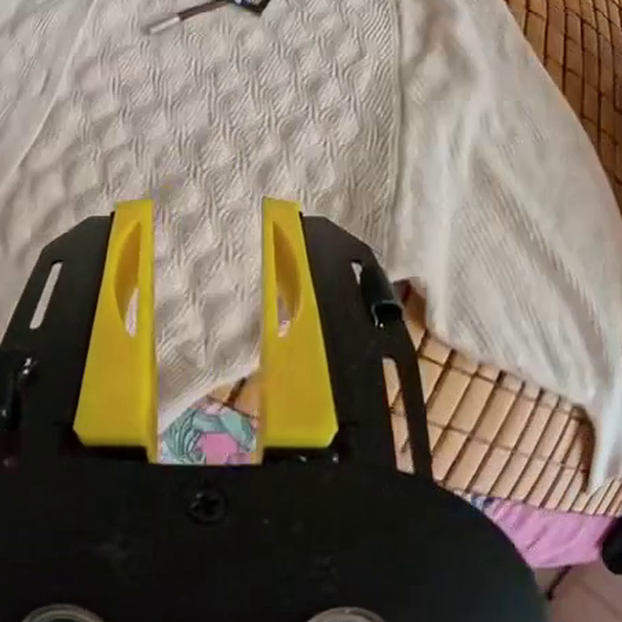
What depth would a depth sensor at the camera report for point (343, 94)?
Maybe 21.9cm.
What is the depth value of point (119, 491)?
5.0cm, roughly.
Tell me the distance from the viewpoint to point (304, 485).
Roughly 5.7cm from the viewpoint.
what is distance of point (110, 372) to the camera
Roughly 6.7cm from the viewpoint.
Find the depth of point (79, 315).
It's about 7.3cm away.
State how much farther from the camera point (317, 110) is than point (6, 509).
Around 17.5cm, I think.
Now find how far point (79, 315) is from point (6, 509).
approx 4.3cm
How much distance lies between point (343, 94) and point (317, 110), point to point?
I'd say 2.2cm.
